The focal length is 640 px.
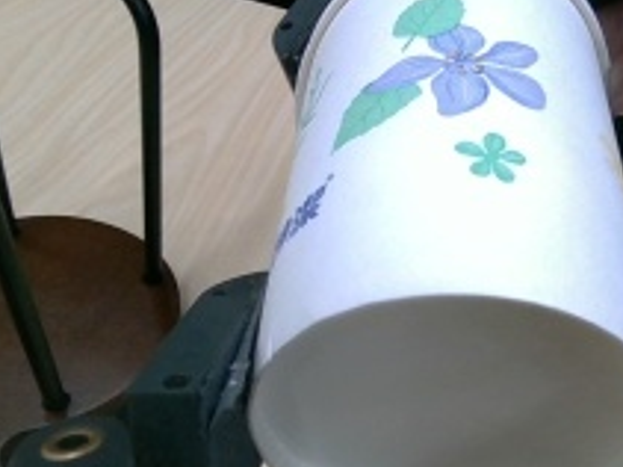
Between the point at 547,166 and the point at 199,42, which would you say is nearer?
the point at 547,166

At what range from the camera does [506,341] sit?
61mm

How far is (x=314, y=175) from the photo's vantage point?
81mm

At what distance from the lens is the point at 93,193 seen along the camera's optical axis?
32.2cm

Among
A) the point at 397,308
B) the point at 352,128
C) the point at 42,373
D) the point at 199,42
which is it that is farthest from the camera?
the point at 199,42

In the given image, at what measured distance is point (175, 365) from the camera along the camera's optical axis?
0.071m

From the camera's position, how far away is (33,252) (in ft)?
0.892

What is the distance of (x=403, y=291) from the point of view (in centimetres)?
6.0

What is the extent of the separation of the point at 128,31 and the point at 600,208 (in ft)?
1.424

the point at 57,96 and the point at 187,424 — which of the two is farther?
the point at 57,96

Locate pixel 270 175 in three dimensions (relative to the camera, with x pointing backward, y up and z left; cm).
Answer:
(-34.9, 3.0, 2.1)

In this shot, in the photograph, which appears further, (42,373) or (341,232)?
(42,373)

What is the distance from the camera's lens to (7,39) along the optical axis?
1.397 feet

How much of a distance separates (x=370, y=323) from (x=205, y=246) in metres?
0.247

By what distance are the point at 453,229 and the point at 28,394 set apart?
7.87 inches

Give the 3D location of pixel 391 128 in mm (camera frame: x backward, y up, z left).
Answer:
(-77, 12, -10)

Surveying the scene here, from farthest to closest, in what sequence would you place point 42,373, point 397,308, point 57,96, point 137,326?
point 57,96 > point 137,326 > point 42,373 > point 397,308

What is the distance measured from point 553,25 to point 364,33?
2.8cm

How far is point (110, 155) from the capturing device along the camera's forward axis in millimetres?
348

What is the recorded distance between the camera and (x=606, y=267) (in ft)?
0.210

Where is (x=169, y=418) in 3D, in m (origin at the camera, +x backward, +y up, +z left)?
(-0.066, -0.019, 0.014)

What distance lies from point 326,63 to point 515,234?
0.051 metres

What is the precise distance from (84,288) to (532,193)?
0.737 feet
